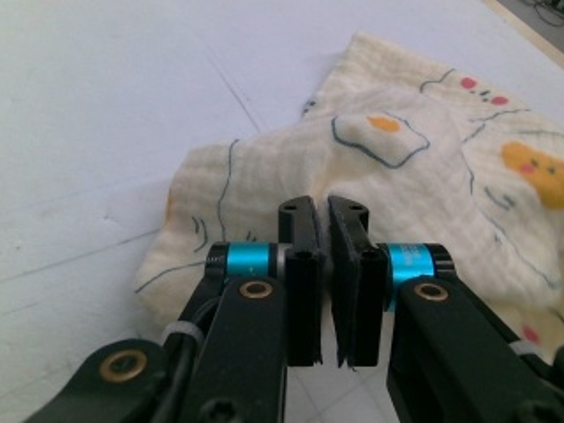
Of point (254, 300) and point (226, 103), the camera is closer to point (254, 300).
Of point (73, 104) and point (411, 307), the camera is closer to point (411, 307).
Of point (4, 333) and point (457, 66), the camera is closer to point (4, 333).
